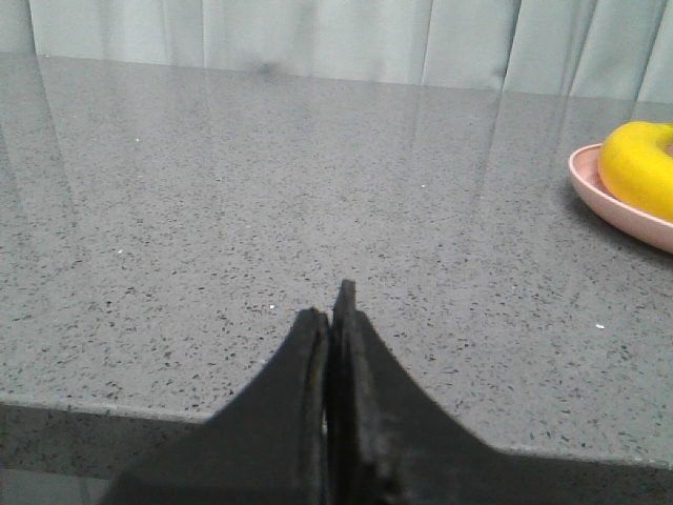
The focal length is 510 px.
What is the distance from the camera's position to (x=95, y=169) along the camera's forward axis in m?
0.395

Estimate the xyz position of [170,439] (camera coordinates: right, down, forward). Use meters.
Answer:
(-0.060, 0.076, 0.188)

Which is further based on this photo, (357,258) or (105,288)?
(357,258)

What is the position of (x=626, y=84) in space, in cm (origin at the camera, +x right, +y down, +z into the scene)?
(41.3, -20.6, 74.4)

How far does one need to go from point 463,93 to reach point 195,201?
19.41 inches

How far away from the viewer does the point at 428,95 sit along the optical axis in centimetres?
69.9

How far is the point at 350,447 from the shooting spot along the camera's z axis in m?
0.077

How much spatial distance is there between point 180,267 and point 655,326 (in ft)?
0.791

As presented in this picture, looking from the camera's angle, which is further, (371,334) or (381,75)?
(381,75)

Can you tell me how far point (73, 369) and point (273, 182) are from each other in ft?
0.708

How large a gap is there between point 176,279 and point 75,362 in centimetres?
6.8

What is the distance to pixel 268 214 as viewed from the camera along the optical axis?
342 millimetres

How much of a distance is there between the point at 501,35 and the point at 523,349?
0.598 metres

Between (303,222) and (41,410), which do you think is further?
(303,222)

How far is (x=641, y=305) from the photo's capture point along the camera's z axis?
26.9cm

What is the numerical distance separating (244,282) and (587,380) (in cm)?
16.4

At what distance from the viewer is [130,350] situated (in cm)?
21.7

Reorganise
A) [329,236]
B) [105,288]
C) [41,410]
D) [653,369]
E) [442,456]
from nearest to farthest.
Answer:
[442,456] → [41,410] → [653,369] → [105,288] → [329,236]

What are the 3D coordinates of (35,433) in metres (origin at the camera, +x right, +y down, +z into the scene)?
(-0.111, 0.075, 0.190)

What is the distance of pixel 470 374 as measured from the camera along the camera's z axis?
8.49 inches

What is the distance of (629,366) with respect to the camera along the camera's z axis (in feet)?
0.738

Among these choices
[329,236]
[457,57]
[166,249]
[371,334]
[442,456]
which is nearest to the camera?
[442,456]

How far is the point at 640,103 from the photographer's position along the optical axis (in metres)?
0.729
